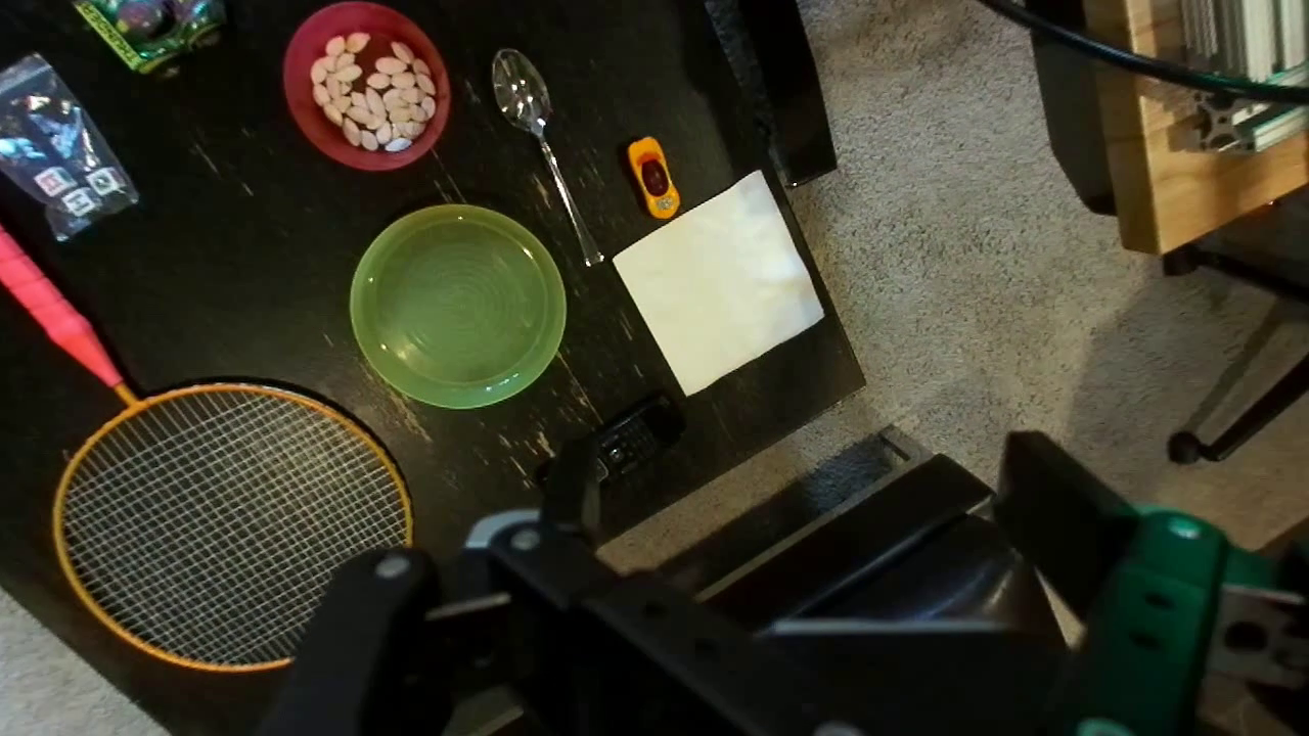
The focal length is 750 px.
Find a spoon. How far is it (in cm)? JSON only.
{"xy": [542, 143], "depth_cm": 65.8}
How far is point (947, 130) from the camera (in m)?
1.168
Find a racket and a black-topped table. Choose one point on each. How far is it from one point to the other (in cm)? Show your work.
Racket: pixel (235, 522), depth ≈ 70.1 cm
Black-topped table: pixel (255, 276), depth ≈ 64.3 cm
Gap in the image plane ≈ 22.8 cm
Depth gap = 70.1 - 64.3 = 5.8 cm
Total distance = sqrt(gap in the image plane^2 + depth gap^2) = sqrt(22.8^2 + 5.8^2) = 23.5 cm
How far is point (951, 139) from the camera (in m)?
1.173
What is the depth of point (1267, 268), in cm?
121.7
